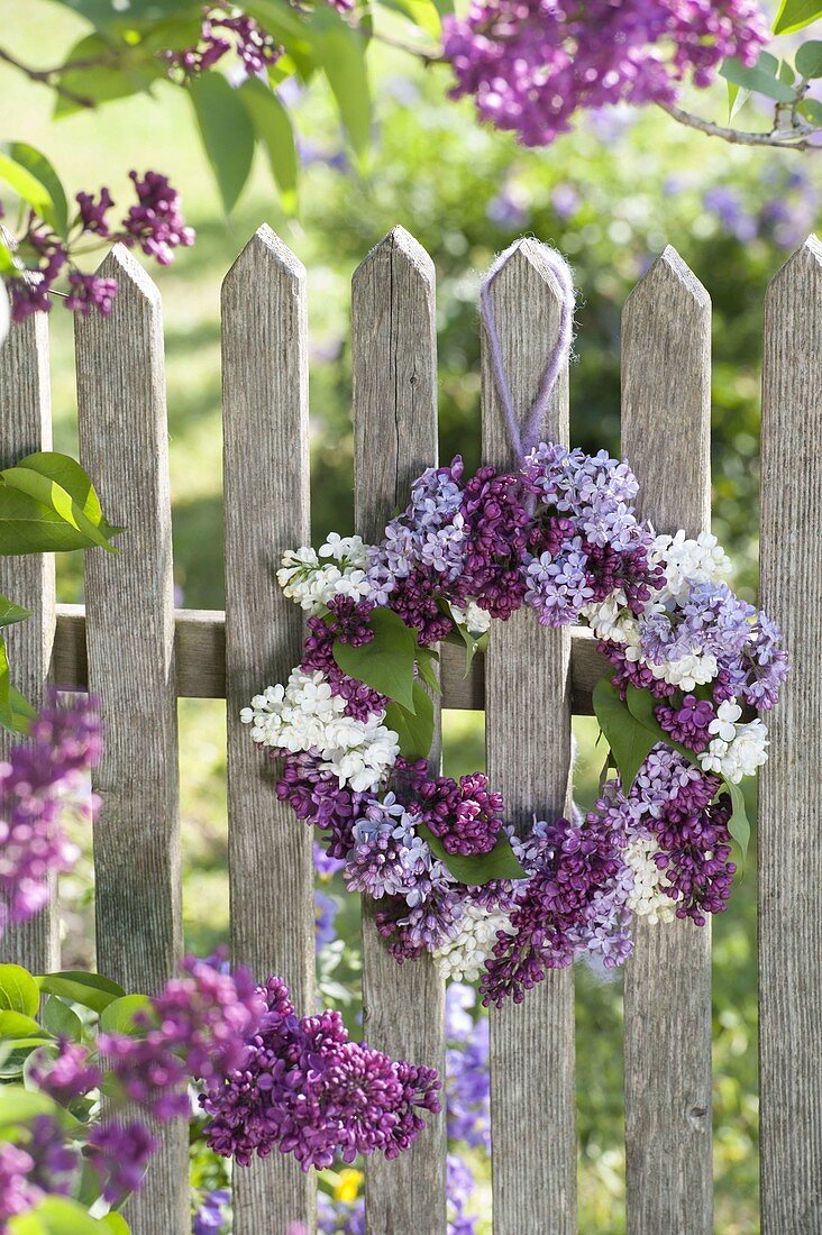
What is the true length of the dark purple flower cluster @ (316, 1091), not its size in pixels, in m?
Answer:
approximately 0.15 meters
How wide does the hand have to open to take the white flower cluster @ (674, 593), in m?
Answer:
approximately 0.08 meters
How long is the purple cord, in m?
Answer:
approximately 0.15 meters
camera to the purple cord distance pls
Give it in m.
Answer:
approximately 1.37 meters
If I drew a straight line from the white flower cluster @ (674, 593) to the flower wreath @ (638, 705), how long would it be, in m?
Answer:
approximately 0.08 meters
